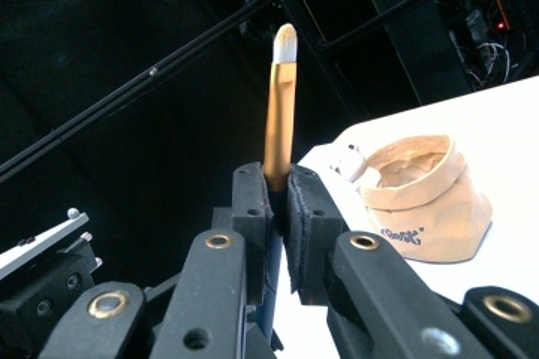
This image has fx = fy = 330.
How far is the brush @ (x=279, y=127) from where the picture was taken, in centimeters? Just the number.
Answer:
9.4
